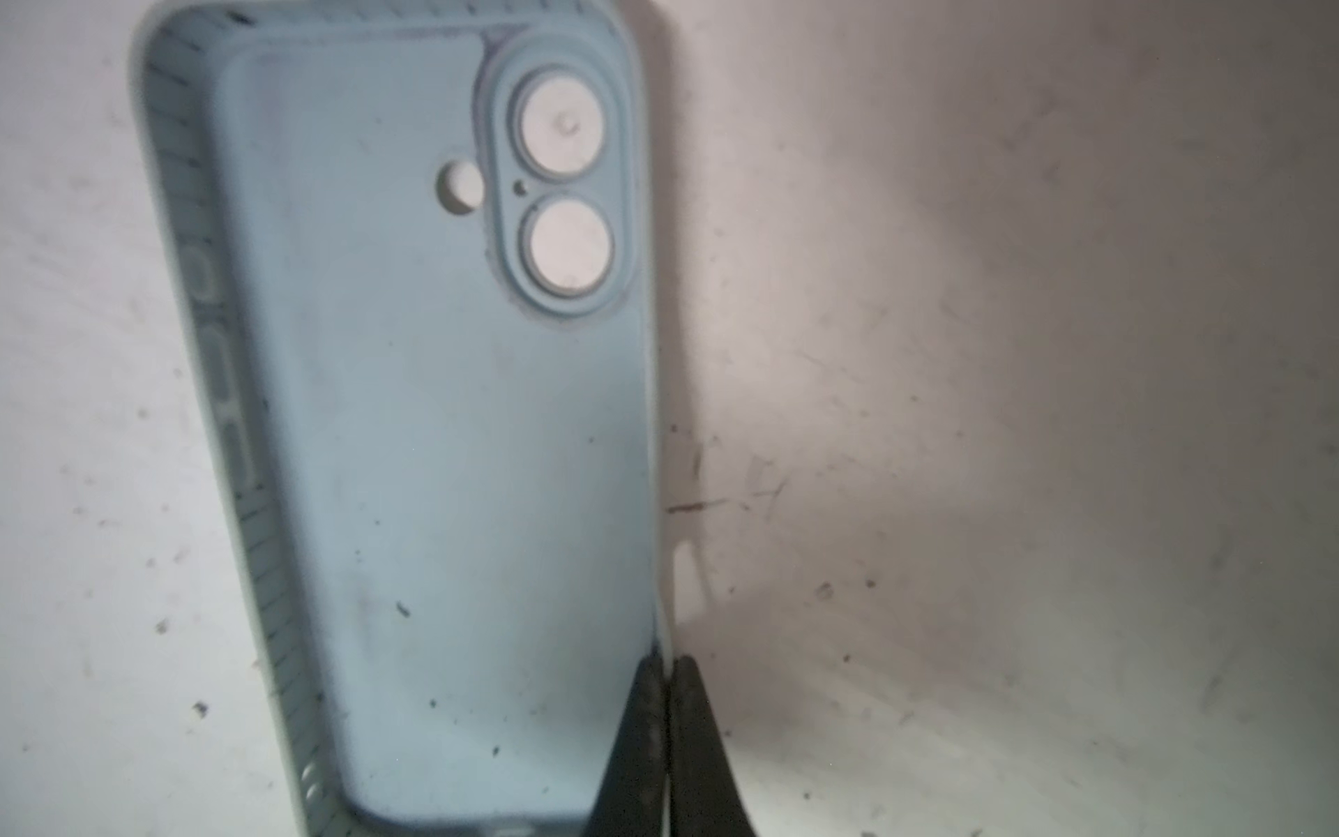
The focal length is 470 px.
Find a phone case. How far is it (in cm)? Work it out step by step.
Location: (429, 402)
Edge pixels: (211, 426), (656, 408)
Size in the image = √((656 − 211)² + (426 − 408)²) = 445 px
Actual size ≈ 7.9 cm
Distance from the camera = focal length × actual size ÷ size in the image = 470 × 7.9 ÷ 445 = 8.3 cm
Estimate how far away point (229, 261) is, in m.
0.082
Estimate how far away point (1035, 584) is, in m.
0.097
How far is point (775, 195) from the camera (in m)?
0.082
